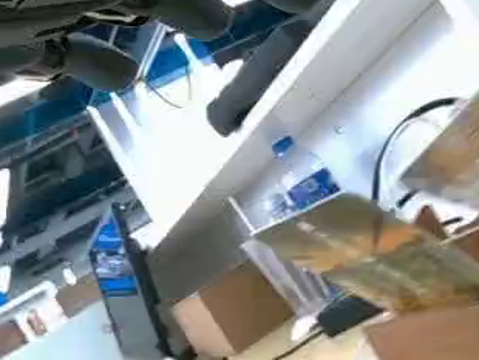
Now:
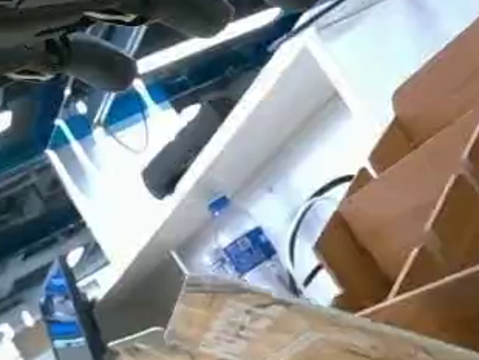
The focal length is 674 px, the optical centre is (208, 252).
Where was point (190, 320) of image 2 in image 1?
out of view
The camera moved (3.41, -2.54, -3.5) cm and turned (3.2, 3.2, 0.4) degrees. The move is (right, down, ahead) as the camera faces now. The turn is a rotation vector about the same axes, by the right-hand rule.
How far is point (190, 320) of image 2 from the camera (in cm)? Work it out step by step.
Match in image 1: out of view, so can't triangulate
Depth by eye: about 12.6 cm
